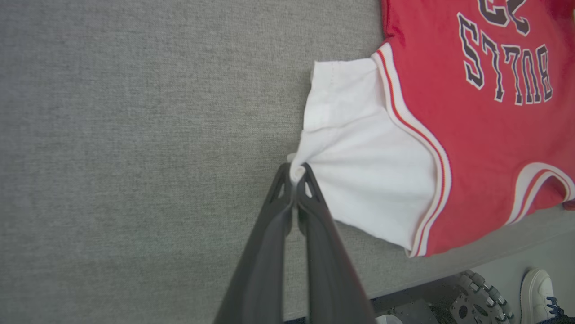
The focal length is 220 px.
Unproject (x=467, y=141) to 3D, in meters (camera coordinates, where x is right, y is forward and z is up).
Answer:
(0.152, 0.180, 0.011)

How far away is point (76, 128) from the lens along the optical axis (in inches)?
4.46

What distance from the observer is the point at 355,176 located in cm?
14.3

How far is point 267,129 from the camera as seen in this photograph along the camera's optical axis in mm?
141

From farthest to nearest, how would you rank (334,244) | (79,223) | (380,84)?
(380,84)
(79,223)
(334,244)

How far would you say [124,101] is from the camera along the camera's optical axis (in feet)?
0.393

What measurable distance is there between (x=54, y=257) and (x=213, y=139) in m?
0.106

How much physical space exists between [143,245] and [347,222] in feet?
0.416

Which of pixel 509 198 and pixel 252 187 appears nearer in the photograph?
pixel 252 187

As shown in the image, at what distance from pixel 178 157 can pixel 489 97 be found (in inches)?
10.37

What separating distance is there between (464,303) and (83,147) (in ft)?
1.906

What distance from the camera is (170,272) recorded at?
0.128 m

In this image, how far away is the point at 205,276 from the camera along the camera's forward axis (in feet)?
0.438

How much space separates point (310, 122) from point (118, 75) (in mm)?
114

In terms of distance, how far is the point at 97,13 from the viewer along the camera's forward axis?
0.117 metres

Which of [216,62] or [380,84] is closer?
[216,62]

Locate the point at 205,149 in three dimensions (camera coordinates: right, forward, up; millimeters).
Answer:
(-49, 131, 3)

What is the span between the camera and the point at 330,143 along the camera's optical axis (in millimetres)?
140

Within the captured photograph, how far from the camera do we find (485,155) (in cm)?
18.5

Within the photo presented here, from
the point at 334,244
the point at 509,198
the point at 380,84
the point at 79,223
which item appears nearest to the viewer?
the point at 334,244

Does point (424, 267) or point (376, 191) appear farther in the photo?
point (424, 267)

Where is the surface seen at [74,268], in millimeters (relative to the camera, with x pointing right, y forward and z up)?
(-117, 114, -63)

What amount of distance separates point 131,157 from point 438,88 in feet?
0.739
